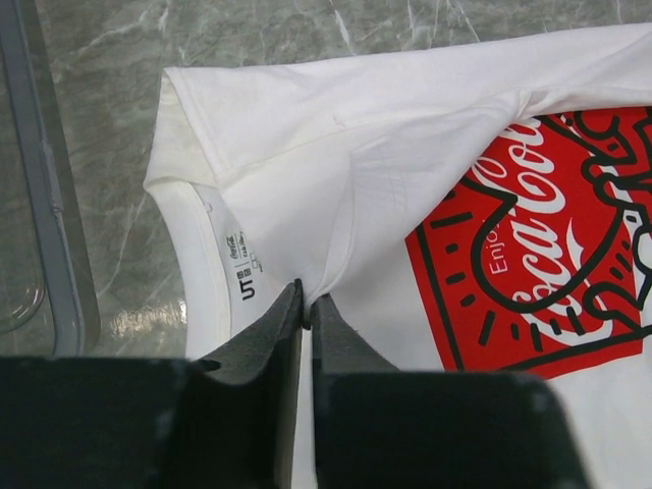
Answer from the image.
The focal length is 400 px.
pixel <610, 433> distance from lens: 28.1 centimetres.
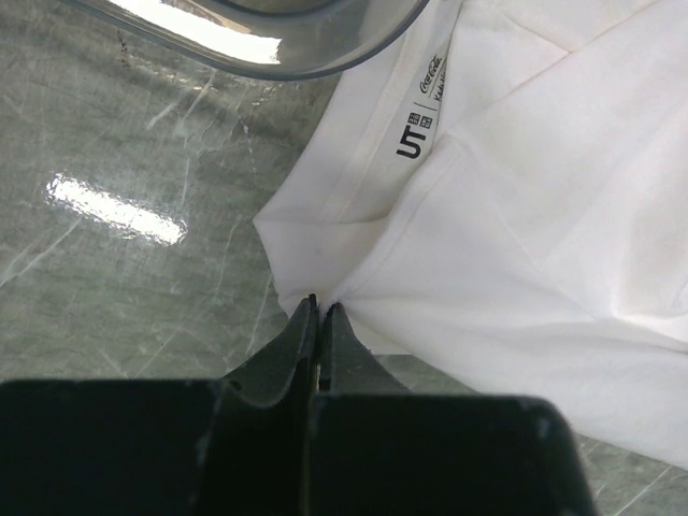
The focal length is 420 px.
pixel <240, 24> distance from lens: 9.6 centimetres.
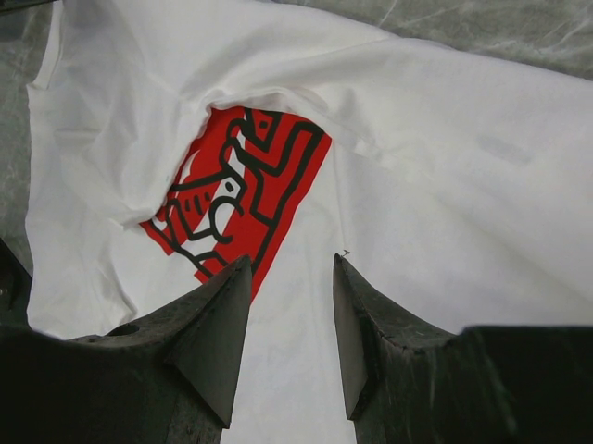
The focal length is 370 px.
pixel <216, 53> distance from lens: 30.9 centimetres.
